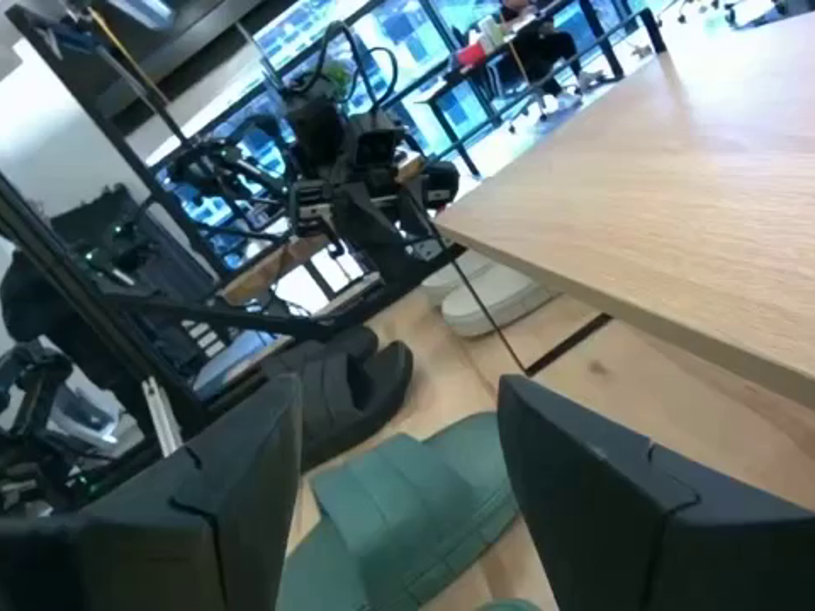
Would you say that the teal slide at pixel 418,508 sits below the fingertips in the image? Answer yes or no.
Yes
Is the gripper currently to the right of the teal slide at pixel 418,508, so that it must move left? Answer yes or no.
No
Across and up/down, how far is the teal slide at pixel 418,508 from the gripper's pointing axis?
22 millimetres to the right; 167 millimetres down
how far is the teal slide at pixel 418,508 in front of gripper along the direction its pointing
164 millimetres
